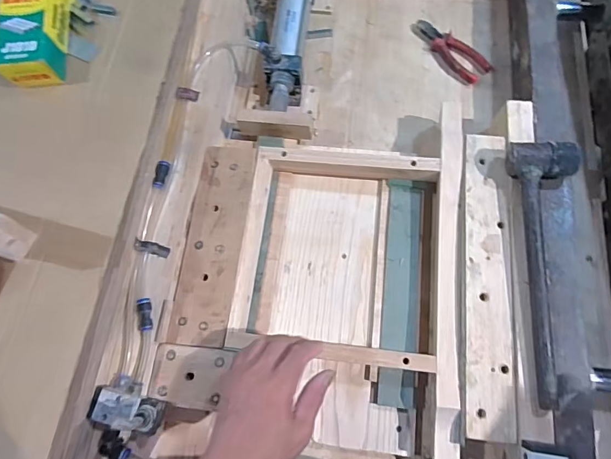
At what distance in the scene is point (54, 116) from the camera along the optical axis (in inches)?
21.77

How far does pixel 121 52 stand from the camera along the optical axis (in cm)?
57.5

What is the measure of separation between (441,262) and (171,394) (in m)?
0.379

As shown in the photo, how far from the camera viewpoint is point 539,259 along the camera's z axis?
51.2 cm

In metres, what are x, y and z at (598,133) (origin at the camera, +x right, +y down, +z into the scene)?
(0.485, -0.159, 0.661)

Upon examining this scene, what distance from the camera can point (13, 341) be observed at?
47.1 centimetres

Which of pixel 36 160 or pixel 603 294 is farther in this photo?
pixel 603 294

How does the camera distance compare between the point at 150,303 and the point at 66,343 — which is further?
the point at 150,303

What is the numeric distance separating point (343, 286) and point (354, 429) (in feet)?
0.616

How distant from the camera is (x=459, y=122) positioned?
1.971 ft

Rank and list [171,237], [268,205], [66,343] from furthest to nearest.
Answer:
[268,205]
[171,237]
[66,343]

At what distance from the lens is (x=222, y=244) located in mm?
587

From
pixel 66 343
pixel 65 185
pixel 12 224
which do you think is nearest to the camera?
pixel 12 224

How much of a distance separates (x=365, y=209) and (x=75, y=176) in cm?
39.8

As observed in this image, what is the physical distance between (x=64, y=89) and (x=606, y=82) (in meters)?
0.836

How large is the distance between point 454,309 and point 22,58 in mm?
636

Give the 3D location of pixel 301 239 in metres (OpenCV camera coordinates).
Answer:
(-0.005, 0.014, 0.633)

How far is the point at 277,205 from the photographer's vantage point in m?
0.648

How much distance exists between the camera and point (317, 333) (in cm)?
59.8

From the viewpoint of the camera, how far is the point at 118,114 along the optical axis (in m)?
0.553

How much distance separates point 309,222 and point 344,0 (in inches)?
17.49

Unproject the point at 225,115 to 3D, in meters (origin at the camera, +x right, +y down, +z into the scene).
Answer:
(-0.135, -0.194, 0.698)

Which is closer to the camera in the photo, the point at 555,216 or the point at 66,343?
the point at 66,343
